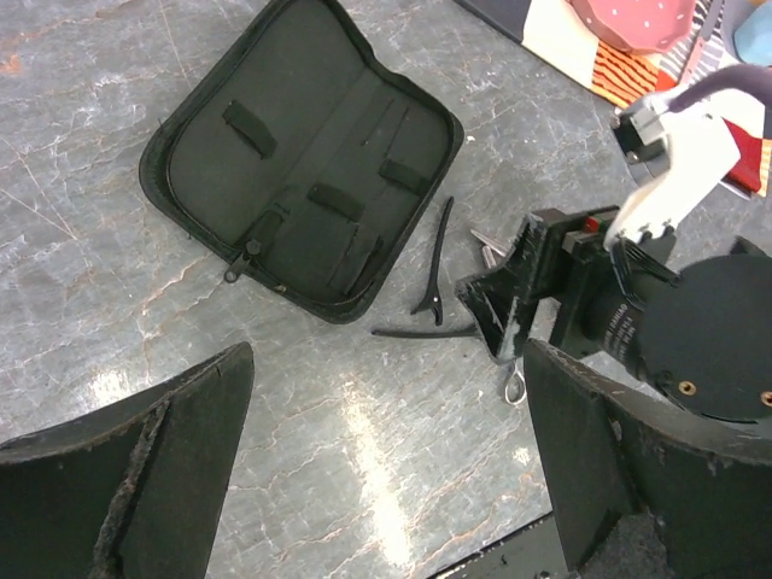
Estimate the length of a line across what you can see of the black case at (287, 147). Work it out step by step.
True size ≈ 18.4 cm
Edges: (206, 76), (402, 247)
Size in the image = √((402 - 206)² + (247 - 76)²) = 260 px
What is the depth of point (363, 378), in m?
0.375
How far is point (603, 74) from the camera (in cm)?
51.4
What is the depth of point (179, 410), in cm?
9.7
